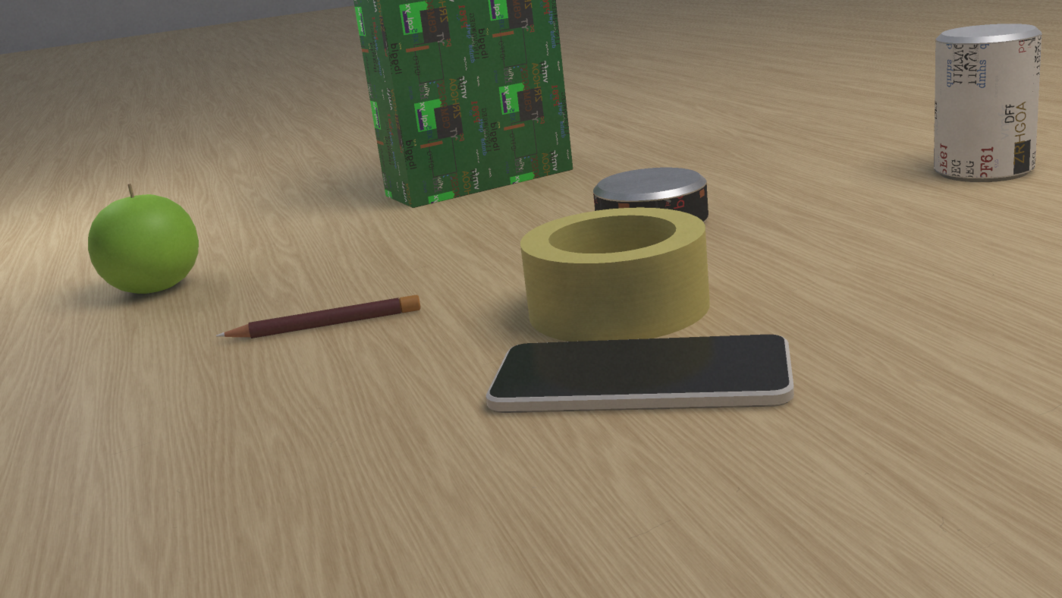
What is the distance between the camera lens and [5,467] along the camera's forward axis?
0.53 metres

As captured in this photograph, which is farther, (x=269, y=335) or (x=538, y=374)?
(x=269, y=335)

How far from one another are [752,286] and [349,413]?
0.26 m

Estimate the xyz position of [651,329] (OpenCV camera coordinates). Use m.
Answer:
(0.067, 0.017, 0.593)

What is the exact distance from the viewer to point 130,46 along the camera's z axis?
10.718ft

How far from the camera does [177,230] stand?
0.76 metres

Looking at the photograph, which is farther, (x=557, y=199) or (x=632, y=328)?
(x=557, y=199)

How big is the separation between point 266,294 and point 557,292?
255mm

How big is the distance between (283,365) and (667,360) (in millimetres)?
229

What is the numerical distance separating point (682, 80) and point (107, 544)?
1.13 m

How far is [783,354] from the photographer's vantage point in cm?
53.5

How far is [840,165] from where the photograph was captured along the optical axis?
2.989 feet

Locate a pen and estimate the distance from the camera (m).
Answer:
(325, 317), 0.670 m

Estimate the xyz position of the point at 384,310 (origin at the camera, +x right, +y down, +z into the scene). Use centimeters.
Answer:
(-9.3, 0.7, 67.5)

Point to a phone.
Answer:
[644, 374]

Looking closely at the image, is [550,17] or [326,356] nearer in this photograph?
[326,356]

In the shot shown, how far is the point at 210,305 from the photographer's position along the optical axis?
74.3cm

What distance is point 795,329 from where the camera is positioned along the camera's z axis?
0.58m

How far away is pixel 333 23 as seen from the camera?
3.19m
